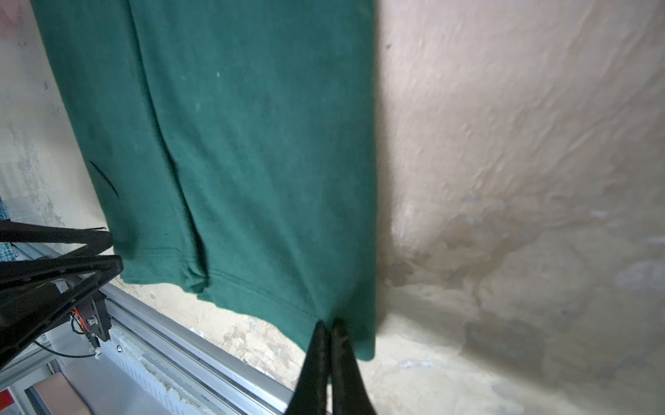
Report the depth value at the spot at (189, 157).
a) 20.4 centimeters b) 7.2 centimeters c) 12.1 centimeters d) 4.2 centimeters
c
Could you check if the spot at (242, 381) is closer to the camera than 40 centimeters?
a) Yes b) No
a
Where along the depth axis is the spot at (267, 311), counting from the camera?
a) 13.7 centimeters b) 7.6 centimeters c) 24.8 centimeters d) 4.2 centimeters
a
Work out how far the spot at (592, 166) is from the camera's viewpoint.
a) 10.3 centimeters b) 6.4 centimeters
b
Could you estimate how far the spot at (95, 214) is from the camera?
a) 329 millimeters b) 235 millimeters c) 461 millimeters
b
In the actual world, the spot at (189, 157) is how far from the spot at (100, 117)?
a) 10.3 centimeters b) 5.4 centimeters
a
